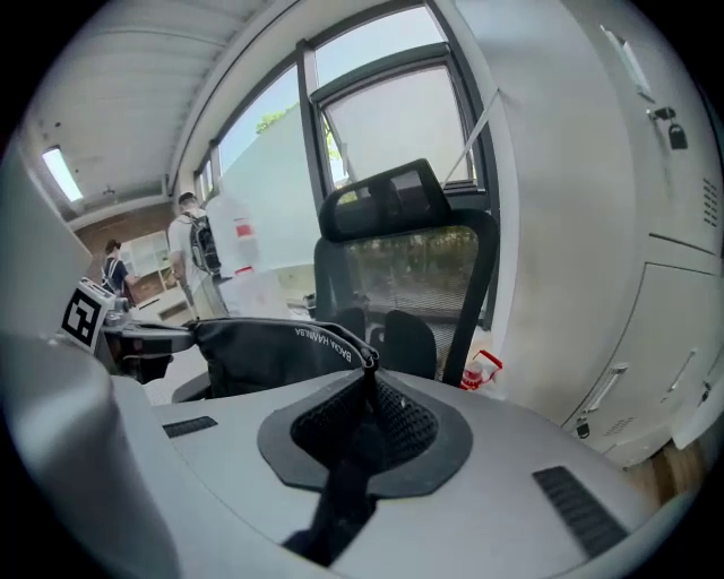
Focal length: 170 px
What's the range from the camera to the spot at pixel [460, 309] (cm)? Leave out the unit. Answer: 31.0
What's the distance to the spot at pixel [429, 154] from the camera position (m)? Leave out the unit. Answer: 0.776
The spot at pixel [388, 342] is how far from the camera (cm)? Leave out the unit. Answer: 38.4
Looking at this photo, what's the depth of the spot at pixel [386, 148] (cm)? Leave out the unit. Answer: 84.7
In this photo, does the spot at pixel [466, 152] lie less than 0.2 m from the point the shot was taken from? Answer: no
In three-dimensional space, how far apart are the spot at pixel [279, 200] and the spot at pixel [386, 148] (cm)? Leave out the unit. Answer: 88.1
